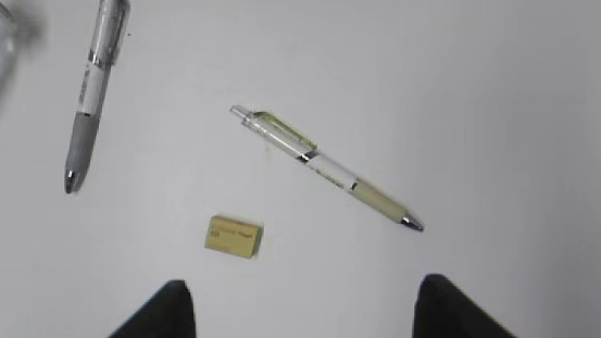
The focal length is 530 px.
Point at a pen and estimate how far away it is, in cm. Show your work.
Position in the image: (263, 123)
Edge pixels: (235, 105), (423, 227)
Apparent size = √((423 - 235)² + (227 - 105)²) = 224 px
True size ≈ 14.6 cm
Distance = focal length · true size / apparent size = 530 · 14.6 / 224 = 34.5 cm
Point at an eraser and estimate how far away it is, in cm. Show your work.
Position in the image: (229, 236)
Edge pixels: (207, 230), (259, 243)
Apparent size = √((259 - 207)² + (243 - 230)²) = 54 px
True size ≈ 3.5 cm
Distance = focal length · true size / apparent size = 530 · 3.5 / 54 = 34.4 cm
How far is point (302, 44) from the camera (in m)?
0.339
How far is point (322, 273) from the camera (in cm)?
35.9
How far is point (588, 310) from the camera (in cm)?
35.5
